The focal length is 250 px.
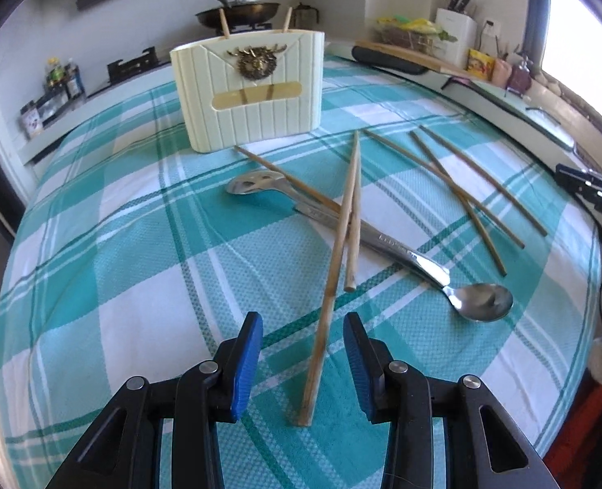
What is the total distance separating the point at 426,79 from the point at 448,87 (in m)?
0.062

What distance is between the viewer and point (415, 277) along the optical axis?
0.159 metres

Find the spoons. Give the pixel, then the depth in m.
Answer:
[385, 246], 0.173 m

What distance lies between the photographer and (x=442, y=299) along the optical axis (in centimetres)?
14.8

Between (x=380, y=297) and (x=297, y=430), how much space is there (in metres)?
0.093

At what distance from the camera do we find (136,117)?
37.9 cm

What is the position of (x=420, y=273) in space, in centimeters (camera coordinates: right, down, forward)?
(8.1, 1.9, 15.7)

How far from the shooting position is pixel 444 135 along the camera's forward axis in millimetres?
310

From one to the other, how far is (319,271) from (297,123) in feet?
0.622

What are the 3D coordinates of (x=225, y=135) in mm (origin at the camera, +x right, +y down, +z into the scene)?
(-81, -119, 248)

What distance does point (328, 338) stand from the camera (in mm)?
134

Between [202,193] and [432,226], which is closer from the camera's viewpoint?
[432,226]

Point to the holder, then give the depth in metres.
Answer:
(248,91), 0.219 metres

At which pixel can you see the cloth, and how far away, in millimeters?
(119,311), 139 millimeters

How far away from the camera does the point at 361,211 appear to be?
198mm

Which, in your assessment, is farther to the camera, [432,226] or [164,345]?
[432,226]

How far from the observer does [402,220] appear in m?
0.193

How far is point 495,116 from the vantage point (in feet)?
1.127

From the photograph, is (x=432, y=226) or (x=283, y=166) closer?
(x=432, y=226)

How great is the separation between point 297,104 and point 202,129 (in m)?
0.107
